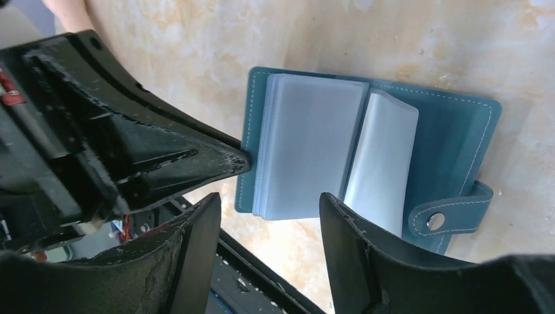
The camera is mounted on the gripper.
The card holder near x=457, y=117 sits 11.2cm from the gripper's fingertips.
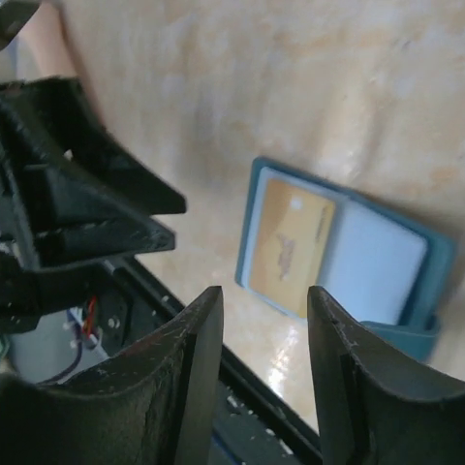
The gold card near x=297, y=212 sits 13.2cm from the gripper's fingertips.
